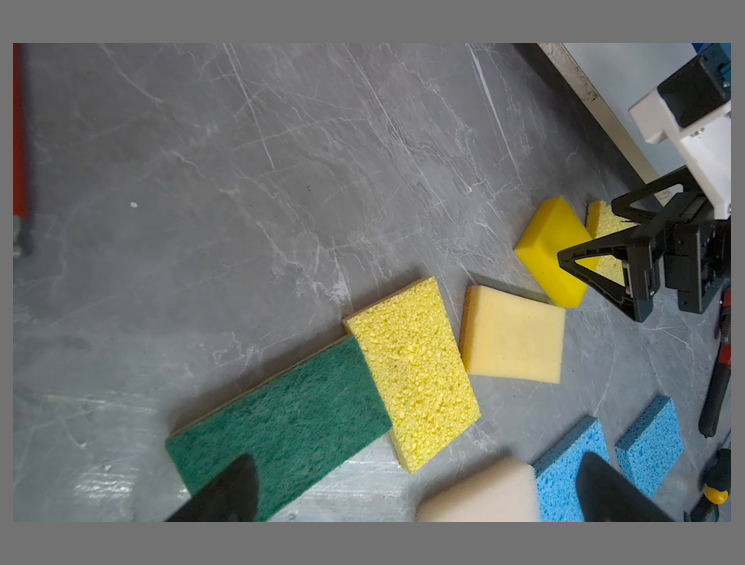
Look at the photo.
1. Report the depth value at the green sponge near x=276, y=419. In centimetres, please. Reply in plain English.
Looking through the camera, the green sponge near x=276, y=419 is about 19.6 centimeters away.
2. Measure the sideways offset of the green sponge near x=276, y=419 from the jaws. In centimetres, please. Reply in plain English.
For the fingers to line up with the green sponge near x=276, y=419, the hand should shift 8.6 centimeters to the left.
